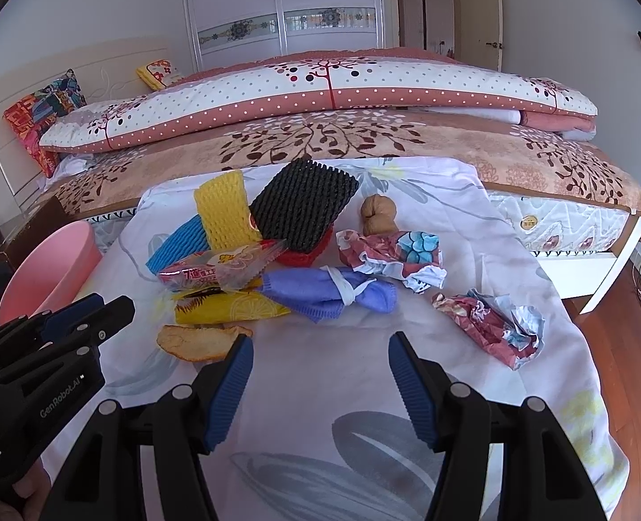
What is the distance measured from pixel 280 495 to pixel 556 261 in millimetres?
716

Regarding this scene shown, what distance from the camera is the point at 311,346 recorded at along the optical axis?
0.18 meters

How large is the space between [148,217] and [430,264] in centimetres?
36.0

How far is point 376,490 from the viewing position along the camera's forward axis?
0.10 meters

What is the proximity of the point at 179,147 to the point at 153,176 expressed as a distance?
0.346 feet

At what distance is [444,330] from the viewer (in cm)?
17.7

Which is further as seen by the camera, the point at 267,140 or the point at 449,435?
the point at 267,140

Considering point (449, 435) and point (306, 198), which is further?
point (306, 198)

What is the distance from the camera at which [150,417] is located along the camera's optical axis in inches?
2.50

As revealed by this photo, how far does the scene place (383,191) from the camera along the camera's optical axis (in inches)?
11.98

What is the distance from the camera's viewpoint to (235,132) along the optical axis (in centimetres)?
49.7

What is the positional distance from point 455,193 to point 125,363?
0.40m

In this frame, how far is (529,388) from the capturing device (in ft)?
0.42

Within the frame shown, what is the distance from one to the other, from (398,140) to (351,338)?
357 millimetres

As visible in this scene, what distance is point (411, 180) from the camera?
0.32 metres

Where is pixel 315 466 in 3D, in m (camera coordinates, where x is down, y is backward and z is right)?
(0.113, -0.120, -0.003)

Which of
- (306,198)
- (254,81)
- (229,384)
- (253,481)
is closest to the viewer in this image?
(229,384)

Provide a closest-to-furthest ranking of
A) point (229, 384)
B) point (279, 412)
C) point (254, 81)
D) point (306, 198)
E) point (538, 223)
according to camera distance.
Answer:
point (229, 384)
point (279, 412)
point (306, 198)
point (538, 223)
point (254, 81)

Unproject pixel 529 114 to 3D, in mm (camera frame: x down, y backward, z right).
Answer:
(-390, -484, 543)

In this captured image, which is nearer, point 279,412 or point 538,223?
point 279,412

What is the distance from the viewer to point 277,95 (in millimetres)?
511

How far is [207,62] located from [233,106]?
2.29 meters

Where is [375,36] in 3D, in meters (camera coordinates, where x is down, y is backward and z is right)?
(-1.969, -1.768, 0.477)
